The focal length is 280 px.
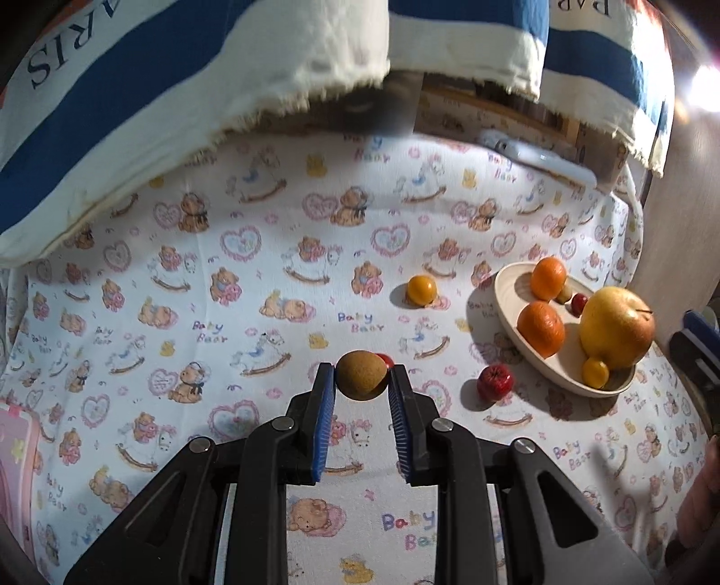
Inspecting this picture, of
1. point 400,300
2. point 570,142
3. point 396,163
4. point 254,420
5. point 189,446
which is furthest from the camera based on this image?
point 570,142

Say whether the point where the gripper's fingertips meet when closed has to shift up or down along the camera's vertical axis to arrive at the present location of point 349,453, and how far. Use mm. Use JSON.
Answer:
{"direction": "down", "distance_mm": 57}

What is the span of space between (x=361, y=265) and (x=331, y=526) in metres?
0.209

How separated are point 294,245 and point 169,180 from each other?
0.403 feet

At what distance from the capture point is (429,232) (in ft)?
0.804

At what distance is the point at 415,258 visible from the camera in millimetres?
260

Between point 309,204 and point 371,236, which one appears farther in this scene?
point 371,236

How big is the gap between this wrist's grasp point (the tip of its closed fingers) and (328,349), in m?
0.083

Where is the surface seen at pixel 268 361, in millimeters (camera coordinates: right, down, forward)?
(-68, 46, 196)

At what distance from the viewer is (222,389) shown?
17.1 centimetres

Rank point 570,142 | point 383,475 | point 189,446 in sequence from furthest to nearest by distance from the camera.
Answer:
point 570,142 > point 383,475 > point 189,446

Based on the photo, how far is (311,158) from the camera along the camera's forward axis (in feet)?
0.599

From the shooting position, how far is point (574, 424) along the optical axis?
0.513 ft

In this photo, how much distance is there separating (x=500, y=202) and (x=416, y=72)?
5.75 inches

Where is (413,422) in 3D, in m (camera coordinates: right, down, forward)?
(0.017, 0.039, 0.080)

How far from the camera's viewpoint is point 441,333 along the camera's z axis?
23.2 centimetres

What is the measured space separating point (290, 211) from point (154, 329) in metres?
0.167

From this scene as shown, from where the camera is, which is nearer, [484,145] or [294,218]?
[294,218]

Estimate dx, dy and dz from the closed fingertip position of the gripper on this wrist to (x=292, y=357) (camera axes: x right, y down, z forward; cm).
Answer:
(-4.9, 0.8, 7.1)

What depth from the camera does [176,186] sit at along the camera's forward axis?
16.9 centimetres

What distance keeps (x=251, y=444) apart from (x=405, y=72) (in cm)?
24.9

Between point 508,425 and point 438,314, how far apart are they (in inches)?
4.78

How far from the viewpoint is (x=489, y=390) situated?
0.561 feet

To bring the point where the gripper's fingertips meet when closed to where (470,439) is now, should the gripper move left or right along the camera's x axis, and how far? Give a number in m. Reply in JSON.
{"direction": "right", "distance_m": 0.033}

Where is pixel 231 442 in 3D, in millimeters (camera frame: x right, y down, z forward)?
(-40, 45, 72)

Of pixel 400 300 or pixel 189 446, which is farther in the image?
pixel 400 300

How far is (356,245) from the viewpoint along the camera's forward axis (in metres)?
0.242
